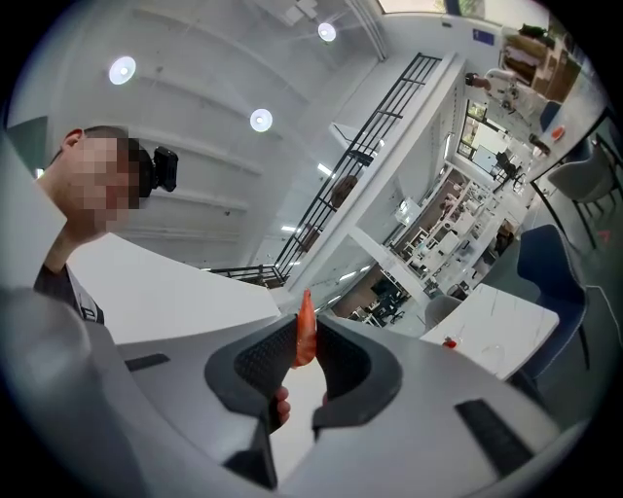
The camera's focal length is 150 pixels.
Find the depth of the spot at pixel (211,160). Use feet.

11.0ft

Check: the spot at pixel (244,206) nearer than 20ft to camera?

Yep

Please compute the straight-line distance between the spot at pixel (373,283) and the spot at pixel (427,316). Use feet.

20.9ft

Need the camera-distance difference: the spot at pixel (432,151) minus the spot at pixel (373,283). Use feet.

-12.1ft

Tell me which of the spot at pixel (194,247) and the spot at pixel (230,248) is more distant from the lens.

The spot at pixel (230,248)

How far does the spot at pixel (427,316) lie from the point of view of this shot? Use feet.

3.3ft

